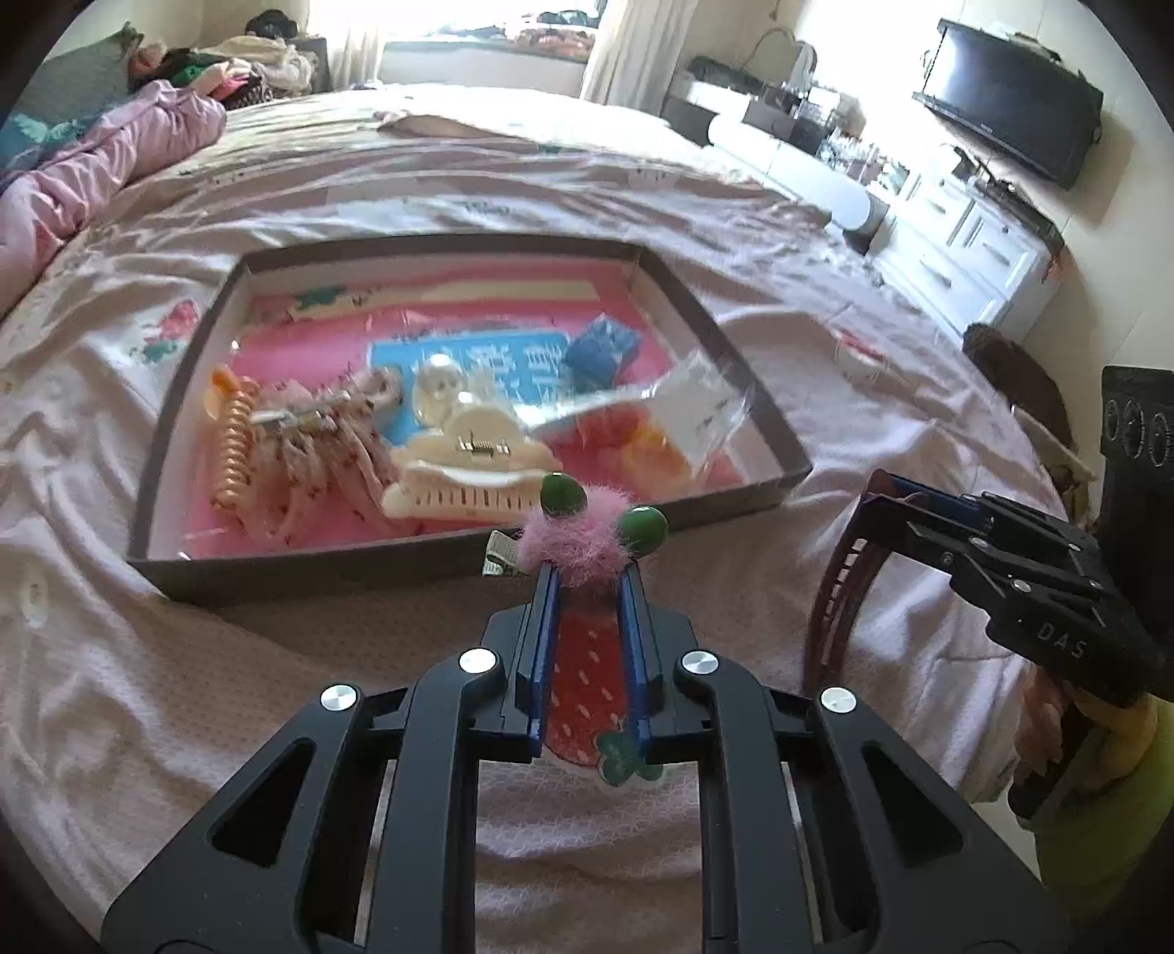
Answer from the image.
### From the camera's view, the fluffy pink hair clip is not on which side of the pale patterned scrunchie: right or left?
Left

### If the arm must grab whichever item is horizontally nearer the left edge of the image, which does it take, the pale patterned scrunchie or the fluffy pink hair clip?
The pale patterned scrunchie

